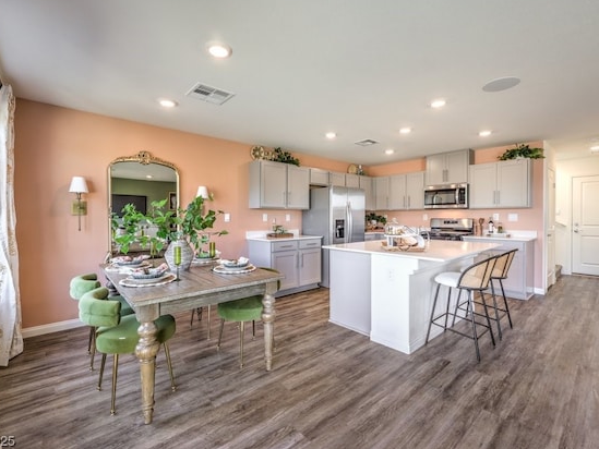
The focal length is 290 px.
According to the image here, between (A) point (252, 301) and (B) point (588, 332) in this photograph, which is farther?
(B) point (588, 332)

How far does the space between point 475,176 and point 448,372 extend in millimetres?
3692

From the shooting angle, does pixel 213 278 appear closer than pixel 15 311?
Yes

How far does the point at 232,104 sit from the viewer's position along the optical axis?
119 inches

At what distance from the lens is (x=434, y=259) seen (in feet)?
7.66

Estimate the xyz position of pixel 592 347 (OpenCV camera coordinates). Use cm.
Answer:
(278, 116, 271)

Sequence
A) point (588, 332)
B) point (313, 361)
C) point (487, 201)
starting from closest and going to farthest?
1. point (313, 361)
2. point (588, 332)
3. point (487, 201)

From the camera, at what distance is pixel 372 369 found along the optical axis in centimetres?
236

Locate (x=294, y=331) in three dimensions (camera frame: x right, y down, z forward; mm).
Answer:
(-58, 1153, 3106)

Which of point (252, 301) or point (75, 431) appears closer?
point (75, 431)

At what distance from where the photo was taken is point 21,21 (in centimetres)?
178

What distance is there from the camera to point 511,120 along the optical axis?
11.4 ft

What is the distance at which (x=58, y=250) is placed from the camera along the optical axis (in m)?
3.20

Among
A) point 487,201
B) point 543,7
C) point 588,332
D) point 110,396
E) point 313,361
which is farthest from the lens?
point 487,201

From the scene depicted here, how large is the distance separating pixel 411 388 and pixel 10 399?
2.80 meters

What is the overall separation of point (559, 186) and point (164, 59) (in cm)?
758

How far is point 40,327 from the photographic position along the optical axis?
10.1 ft

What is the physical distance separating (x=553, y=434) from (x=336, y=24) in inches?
108

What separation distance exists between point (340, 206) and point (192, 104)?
294cm

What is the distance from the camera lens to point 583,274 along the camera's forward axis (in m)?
5.77

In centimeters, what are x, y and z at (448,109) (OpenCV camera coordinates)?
(164, -126, 312)

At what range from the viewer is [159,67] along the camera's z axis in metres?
2.29

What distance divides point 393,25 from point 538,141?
405 cm
